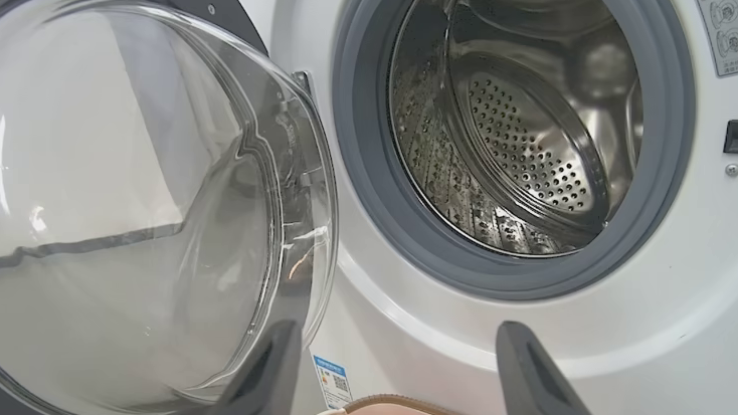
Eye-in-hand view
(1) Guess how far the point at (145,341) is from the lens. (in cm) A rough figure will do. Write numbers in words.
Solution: Twenty-nine centimetres
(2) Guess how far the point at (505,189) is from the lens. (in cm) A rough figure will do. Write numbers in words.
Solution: Seventy-seven centimetres
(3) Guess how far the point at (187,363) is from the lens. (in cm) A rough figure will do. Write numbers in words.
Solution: Thirty-two centimetres
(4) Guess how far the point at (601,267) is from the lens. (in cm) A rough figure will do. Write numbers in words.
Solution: Forty centimetres
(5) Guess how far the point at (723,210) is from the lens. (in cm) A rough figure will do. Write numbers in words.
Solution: Thirty-two centimetres
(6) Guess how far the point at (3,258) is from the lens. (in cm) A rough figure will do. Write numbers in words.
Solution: Twenty-four centimetres
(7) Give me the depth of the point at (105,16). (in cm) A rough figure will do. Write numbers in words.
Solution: Twenty-nine centimetres
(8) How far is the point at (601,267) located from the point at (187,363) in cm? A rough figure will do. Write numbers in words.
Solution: Thirty-two centimetres
